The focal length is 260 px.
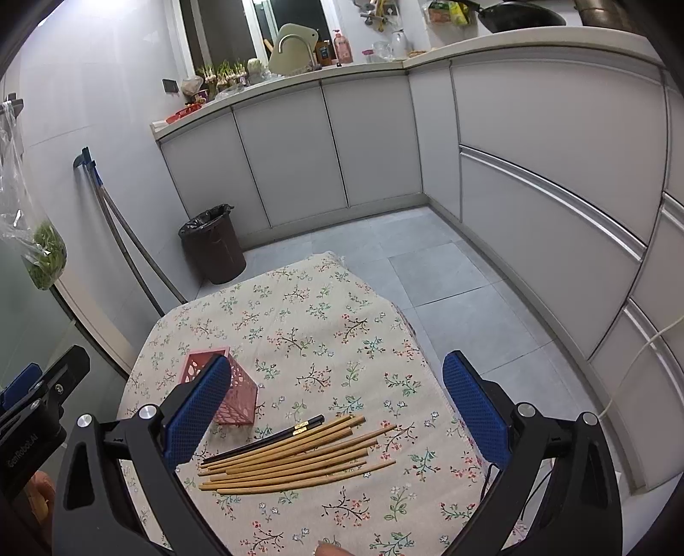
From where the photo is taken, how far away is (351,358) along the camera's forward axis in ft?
1.299

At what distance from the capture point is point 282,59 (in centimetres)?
104.4

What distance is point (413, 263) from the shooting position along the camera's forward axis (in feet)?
3.226

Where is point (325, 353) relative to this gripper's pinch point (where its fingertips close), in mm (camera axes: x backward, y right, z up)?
(-288, -20, -78)

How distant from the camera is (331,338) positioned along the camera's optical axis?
1.423 ft

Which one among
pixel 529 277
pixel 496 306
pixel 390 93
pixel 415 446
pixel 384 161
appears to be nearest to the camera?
pixel 415 446

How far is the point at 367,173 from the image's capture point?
3.930ft

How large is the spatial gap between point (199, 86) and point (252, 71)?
1.179ft

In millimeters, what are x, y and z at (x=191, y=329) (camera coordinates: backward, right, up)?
(-520, -327, -104)

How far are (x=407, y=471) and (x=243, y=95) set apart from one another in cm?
130.4

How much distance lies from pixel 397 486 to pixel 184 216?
4.474 feet

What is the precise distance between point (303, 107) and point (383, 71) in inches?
16.09

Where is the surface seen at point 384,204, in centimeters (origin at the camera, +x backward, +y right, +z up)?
(-131.7, 24.7, 40.6)

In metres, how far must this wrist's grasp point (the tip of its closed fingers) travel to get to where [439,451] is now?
0.238

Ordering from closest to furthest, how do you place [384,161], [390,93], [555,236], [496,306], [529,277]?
[555,236] → [529,277] → [496,306] → [390,93] → [384,161]

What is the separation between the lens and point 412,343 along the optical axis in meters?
0.393

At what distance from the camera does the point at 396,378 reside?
34.7cm

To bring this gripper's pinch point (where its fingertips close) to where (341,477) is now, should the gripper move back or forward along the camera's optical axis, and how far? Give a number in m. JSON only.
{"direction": "forward", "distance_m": 0.124}

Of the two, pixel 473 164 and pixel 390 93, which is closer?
pixel 473 164

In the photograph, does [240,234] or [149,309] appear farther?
[240,234]

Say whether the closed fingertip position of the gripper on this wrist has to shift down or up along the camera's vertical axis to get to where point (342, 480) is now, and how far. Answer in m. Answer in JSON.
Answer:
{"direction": "down", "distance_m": 0.200}

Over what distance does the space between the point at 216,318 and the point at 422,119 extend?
1.132m

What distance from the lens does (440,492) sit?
0.210m

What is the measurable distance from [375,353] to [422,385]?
0.094 metres

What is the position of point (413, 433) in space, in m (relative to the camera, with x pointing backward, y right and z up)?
(-0.279, 0.094, -0.187)

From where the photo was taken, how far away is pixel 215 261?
1094 mm

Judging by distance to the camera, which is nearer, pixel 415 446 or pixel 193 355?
pixel 415 446
